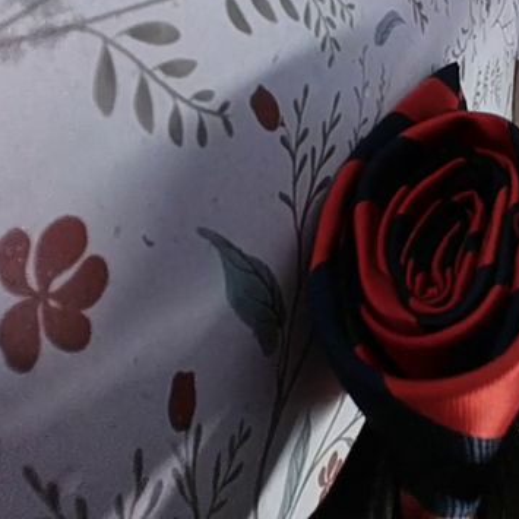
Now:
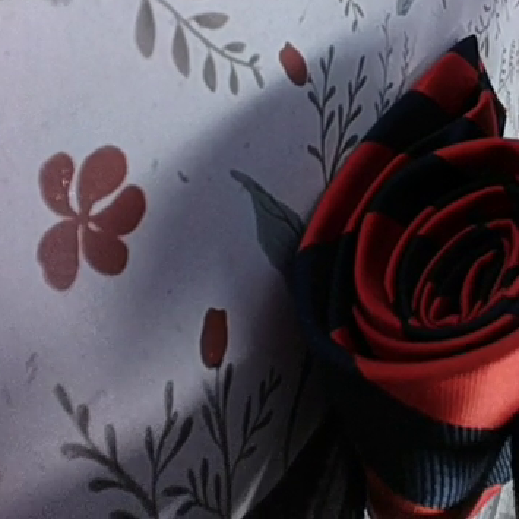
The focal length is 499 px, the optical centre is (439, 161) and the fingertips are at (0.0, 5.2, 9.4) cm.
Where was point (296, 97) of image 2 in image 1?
[267, 143]
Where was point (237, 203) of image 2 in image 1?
[205, 262]
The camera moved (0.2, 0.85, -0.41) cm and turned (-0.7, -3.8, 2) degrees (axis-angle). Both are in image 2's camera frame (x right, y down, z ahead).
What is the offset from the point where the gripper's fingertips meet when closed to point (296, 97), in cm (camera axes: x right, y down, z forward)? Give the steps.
Same point in image 1: (267, 143)
Lens distortion: small
Without the rotation = (267, 143) rotated by (0.7, 3.8, -2) degrees = (303, 143)
Disparity in y = 143 - 97 = 46 px
Pixels from centre = 143 - 161 = -18 px
Depth = (focal length * move down - pixels from centre * move ahead) / disparity = (499 * 0.85 - (-18) * (-0.41)) / 46 = (424.15 - 7.38) / 46 = 416.77 / 46 = 9.1 cm
Right of the camera = (x - centre x) * depth / focal length = (296 - 439) * 9.1 / 499 = -2.6 cm
Down from the camera = (y - centre y) * depth / focal length = (97 - 161) * 9.1 / 499 = -1.2 cm
From the fingertips = (right, down, depth) - fingertips = (-2.6, -1.2, 9.1) - (0.0, 5.2, 9.4) = (-2.6, -6.4, -0.3) cm
Between the fingers? no
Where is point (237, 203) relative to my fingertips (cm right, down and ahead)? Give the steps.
Same point in image 1: (205, 262)
Lens distortion: too large to triangulate
Depth ≈ 7.4 cm
Right of the camera ≈ -3.2 cm
Down from the camera ≈ 0.7 cm
From the fingertips = (right, down, depth) - fingertips = (-3.2, 0.7, 7.4) - (0.0, 5.2, 9.4) = (-3.2, -4.5, -2.0) cm
Between the fingers? no
